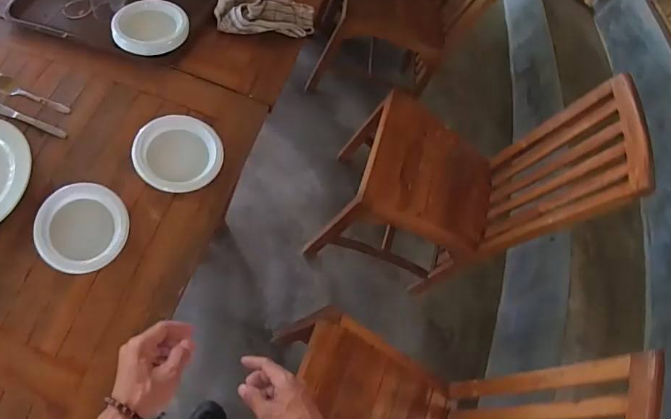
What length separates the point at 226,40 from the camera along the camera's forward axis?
84.2 centimetres

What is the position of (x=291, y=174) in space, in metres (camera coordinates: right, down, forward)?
(-0.157, -0.126, 1.606)

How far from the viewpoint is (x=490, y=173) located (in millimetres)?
1363

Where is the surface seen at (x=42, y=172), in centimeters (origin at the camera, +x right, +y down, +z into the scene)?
(-45.9, -7.2, 60.2)

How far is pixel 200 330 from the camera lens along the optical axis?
126.0cm

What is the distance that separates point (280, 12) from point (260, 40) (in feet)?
0.245

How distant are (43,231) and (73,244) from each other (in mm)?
52

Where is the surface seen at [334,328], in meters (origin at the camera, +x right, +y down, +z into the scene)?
(0.004, 0.263, 0.981)

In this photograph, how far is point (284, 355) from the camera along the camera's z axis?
129.6 cm

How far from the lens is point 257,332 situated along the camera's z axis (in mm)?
1332

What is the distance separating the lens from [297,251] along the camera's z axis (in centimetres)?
151.8

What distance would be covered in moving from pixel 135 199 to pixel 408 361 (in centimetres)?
72.9

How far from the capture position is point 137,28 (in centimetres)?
74.7

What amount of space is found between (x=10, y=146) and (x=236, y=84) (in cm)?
42.0

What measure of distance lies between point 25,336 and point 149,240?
238 millimetres

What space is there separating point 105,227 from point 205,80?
336 millimetres

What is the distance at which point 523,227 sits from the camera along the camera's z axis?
1.090 metres

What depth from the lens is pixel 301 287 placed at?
148.0 centimetres
